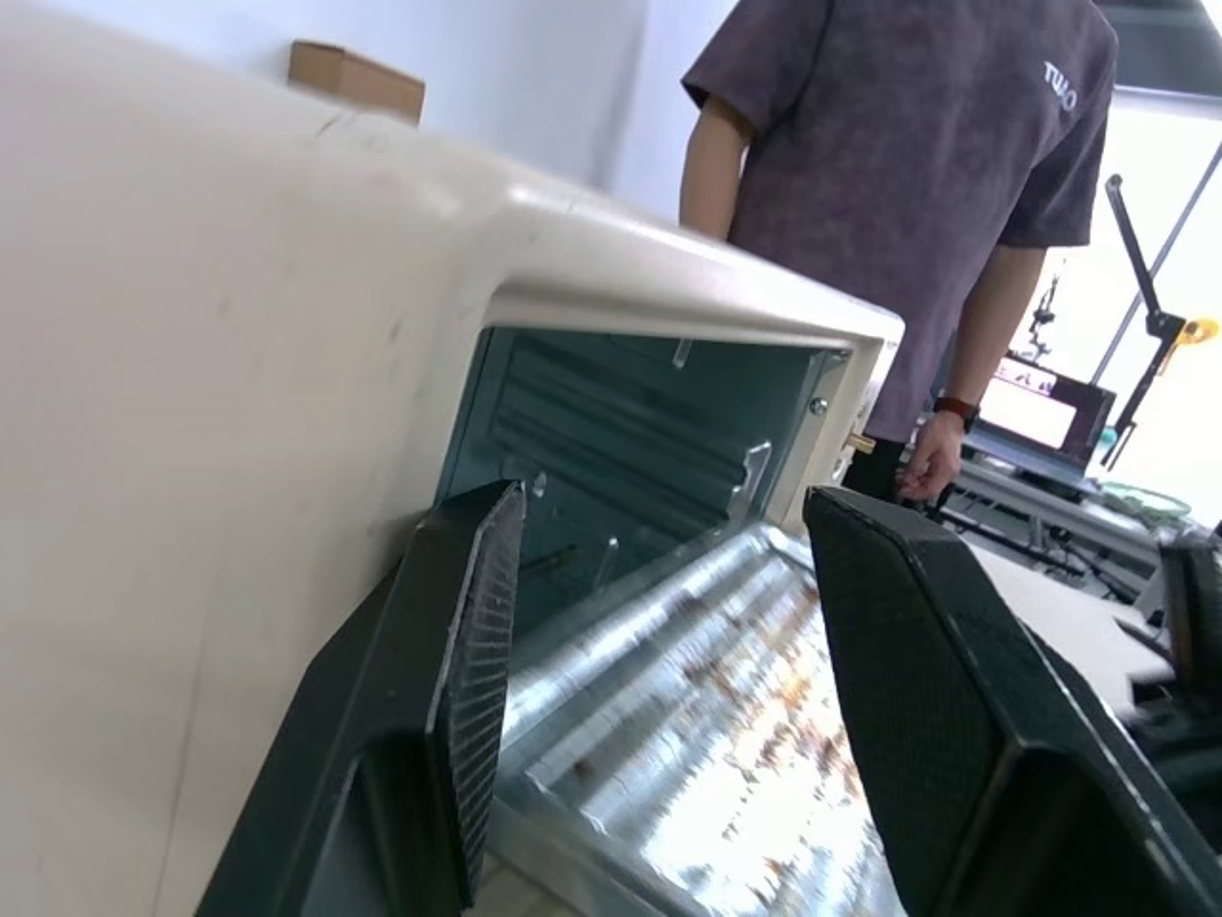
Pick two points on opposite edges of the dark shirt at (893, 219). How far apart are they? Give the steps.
True span: about 47.0 cm
Edge pixels: (734, 219), (1089, 219)
Span in pixels = 1089 - 734 = 355 px
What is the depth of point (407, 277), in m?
0.08
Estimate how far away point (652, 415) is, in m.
0.36
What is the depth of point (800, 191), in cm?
90.9
